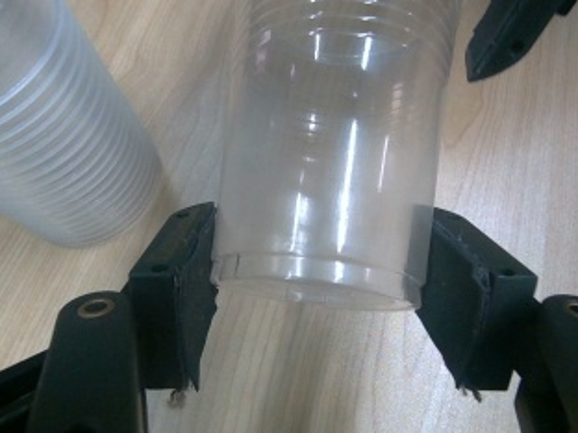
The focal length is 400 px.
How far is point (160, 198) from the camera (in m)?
0.195
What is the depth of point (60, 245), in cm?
18.6
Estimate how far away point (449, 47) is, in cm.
8.9
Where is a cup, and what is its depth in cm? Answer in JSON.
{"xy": [343, 61], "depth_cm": 7.8}
